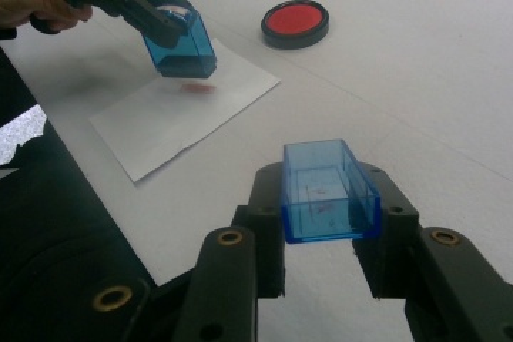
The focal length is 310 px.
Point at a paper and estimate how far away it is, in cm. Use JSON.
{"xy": [174, 111], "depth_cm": 27.4}
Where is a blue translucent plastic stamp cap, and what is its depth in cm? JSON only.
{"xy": [187, 60], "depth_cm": 25.1}
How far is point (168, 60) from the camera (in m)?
0.255
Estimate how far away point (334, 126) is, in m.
0.239
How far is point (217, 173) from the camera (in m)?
0.229
